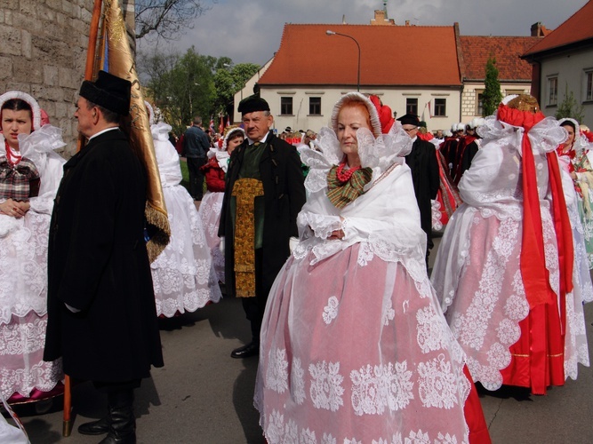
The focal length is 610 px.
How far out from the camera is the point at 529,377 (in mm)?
4300

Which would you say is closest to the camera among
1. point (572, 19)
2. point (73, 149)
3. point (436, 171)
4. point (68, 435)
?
point (68, 435)

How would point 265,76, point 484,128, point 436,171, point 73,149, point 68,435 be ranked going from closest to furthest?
point 68,435
point 484,128
point 436,171
point 73,149
point 265,76

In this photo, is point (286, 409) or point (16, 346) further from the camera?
point (16, 346)

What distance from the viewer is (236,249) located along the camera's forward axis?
510 centimetres

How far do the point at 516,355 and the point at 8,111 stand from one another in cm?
399

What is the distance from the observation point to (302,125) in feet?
166

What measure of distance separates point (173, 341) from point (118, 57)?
3.05 meters

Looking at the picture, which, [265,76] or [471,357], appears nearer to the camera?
[471,357]

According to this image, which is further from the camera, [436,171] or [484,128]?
[436,171]

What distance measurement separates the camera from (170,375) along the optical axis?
4998 millimetres

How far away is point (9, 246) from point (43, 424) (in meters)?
1.22

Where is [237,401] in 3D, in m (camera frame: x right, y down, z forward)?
(-0.43, 1.31, 4.45)

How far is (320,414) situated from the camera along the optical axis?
9.40 feet

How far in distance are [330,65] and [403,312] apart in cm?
4980

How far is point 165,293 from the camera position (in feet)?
19.5

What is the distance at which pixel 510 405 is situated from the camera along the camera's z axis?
4356mm

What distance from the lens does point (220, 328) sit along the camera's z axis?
6324mm

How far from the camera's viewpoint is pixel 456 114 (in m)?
51.1

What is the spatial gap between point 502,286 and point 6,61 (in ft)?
25.1

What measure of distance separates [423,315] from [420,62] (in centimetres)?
5206

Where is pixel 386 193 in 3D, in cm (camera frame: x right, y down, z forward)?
(47, -15, 316)

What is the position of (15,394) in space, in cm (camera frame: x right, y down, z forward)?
(-184, 113, 400)
